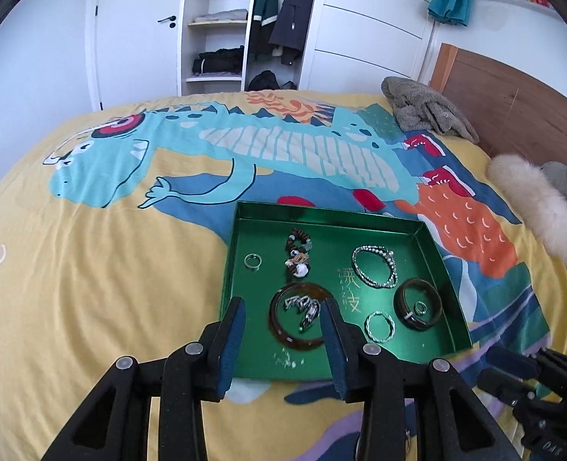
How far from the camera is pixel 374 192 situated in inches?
16.04

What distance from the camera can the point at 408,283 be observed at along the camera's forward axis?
0.939 feet

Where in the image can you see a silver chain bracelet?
(376, 266)

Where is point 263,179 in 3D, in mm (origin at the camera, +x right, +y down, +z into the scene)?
(-34, -88, 402)

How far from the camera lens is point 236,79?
1202 millimetres

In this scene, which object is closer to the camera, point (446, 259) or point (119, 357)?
point (119, 357)

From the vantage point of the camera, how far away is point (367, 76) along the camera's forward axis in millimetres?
1141

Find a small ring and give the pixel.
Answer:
(252, 261)

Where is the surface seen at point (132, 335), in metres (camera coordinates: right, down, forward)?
(-0.161, 0.109, 0.198)

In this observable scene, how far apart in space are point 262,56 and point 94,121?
1106 millimetres

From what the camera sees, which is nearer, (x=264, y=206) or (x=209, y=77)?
(x=264, y=206)

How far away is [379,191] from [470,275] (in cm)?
22.3

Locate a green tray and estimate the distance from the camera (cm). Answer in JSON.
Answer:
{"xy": [424, 231], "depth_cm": 34.1}

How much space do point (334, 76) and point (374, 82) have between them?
0.26m

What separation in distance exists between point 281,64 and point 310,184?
4.593 ft

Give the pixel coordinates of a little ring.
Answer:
(419, 307)

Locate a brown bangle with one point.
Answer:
(277, 327)

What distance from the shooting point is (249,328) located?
23.1 cm

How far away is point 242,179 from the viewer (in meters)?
0.40

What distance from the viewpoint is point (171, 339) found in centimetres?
20.6

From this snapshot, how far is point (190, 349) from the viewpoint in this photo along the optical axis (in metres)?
0.07

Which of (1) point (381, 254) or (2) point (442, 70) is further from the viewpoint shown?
(2) point (442, 70)

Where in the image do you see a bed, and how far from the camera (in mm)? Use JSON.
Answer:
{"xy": [95, 256], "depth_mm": 250}
